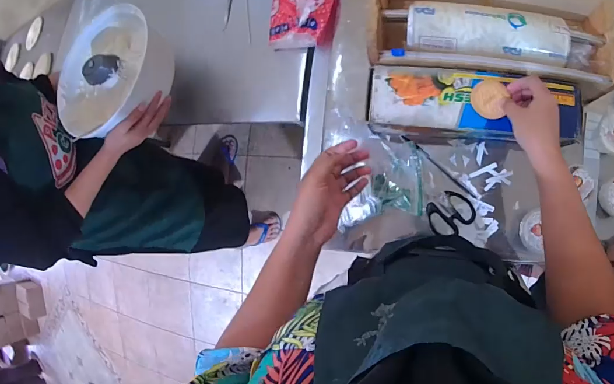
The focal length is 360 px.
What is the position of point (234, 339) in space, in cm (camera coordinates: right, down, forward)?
(-9.7, 17.8, 41.3)

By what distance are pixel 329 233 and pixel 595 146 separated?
496mm

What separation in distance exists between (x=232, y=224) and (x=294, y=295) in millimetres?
868

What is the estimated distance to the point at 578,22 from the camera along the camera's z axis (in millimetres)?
466

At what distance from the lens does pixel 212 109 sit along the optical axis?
0.809m

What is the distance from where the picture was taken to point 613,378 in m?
0.176

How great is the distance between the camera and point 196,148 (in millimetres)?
1620

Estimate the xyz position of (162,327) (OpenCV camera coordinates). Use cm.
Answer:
(-79.3, 68.2, 168.2)

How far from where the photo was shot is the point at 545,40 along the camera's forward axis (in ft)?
1.383

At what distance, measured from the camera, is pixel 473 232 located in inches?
21.33

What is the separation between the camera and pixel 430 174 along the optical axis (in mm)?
579

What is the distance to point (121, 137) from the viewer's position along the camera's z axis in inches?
23.12

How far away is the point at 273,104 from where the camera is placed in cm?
71.5

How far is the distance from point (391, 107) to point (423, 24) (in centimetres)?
14.1

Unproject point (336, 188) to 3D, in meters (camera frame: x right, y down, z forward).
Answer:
(0.039, -0.005, 0.483)

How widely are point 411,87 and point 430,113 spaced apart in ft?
0.162

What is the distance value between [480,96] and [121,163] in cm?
76.1

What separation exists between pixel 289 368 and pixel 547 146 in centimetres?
37.3
